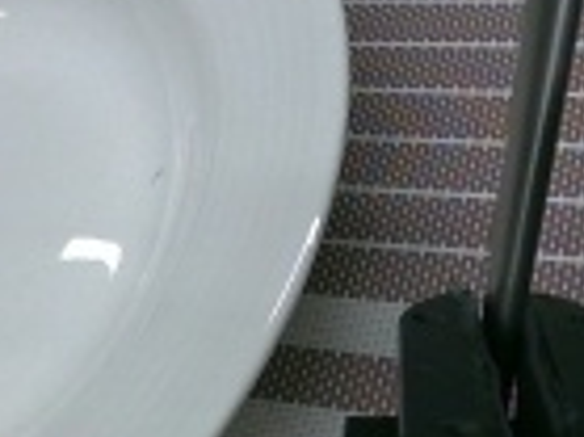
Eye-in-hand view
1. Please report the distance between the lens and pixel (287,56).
Approximately 17.0 centimeters
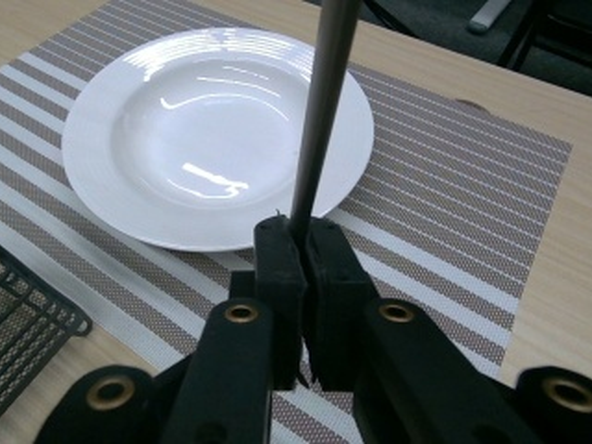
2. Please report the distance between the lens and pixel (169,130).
Approximately 30.0 centimeters
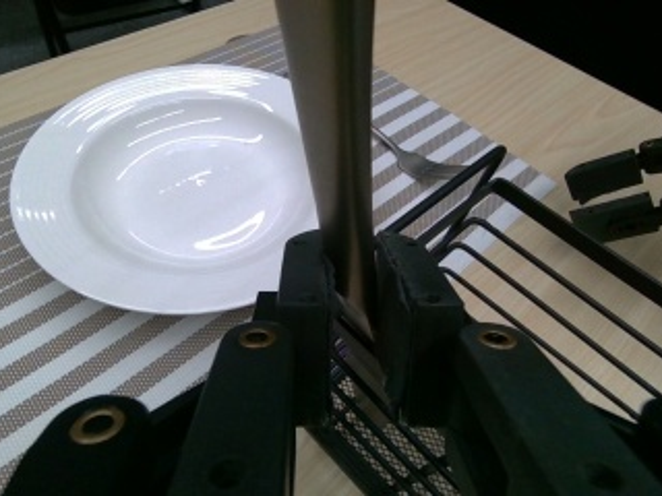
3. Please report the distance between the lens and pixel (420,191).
Approximately 33.0 centimeters
